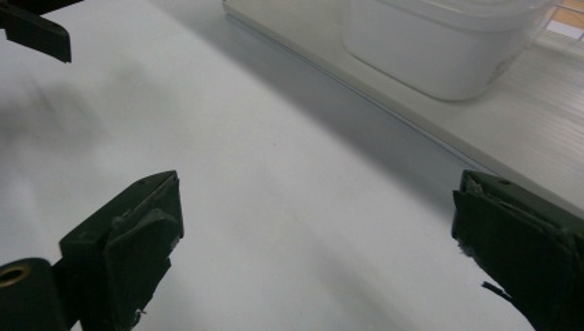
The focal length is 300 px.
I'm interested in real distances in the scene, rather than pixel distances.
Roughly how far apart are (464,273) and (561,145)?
0.329ft

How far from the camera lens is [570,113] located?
0.620 feet

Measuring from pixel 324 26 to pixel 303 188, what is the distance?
162 mm

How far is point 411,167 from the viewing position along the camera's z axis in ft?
0.633

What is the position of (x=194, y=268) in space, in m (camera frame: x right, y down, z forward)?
(-0.054, 0.057, 0.167)

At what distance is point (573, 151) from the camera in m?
0.173

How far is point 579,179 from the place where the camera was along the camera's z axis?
162mm

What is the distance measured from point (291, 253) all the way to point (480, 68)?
0.152m

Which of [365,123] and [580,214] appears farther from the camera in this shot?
[365,123]

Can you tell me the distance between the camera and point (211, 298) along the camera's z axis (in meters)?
0.157

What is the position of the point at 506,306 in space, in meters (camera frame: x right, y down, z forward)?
(0.103, 0.068, 0.143)

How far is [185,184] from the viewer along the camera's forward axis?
0.200 meters

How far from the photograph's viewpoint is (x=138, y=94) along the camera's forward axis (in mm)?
259

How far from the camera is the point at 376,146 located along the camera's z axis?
205mm

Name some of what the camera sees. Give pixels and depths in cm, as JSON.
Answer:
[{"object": "tub", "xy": [441, 47], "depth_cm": 17.3}]

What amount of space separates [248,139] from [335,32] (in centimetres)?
12.9

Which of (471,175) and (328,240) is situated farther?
(328,240)

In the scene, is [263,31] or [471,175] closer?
[471,175]
